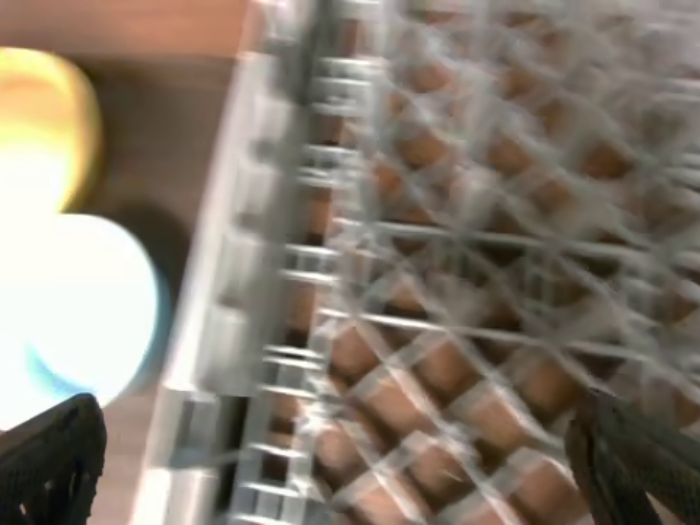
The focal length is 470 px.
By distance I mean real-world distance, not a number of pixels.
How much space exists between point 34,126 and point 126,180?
0.09 metres

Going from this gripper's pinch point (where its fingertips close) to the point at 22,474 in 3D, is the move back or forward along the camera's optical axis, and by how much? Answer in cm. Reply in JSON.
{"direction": "back", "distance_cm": 2.6}

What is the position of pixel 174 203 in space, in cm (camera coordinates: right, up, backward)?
(-12.0, 4.0, -31.6)

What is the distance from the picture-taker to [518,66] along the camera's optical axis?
1.015ft

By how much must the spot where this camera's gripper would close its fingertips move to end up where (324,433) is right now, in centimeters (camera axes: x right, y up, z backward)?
(-1.0, -6.3, -17.5)

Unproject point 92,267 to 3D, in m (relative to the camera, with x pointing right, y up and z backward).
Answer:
(-0.164, -0.003, -0.293)

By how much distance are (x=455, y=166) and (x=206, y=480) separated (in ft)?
0.73

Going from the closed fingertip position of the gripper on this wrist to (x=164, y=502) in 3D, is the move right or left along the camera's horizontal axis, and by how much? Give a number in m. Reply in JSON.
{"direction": "left", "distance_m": 0.066}

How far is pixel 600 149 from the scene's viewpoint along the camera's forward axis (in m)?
0.29

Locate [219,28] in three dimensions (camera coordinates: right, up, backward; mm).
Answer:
(-99, 178, -354)

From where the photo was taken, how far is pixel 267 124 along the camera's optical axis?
0.25 m

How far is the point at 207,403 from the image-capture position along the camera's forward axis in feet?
0.68

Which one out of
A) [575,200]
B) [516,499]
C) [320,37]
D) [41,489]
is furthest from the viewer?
[320,37]

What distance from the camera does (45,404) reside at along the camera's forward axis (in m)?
0.27

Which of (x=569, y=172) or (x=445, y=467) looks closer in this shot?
(x=445, y=467)

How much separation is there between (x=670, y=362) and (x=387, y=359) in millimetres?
146

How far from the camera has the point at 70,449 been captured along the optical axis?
0.268 feet

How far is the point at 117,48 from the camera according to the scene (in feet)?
1.17

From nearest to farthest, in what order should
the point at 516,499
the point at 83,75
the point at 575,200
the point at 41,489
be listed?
1. the point at 41,489
2. the point at 516,499
3. the point at 575,200
4. the point at 83,75

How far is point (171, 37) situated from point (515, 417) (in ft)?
1.17

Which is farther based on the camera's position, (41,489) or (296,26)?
(296,26)

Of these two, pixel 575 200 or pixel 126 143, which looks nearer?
pixel 575 200

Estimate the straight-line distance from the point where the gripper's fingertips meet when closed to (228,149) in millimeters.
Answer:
153

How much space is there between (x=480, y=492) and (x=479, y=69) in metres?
0.26

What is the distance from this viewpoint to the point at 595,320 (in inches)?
10.29

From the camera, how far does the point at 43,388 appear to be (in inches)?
10.91

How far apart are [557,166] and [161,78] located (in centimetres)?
28.3
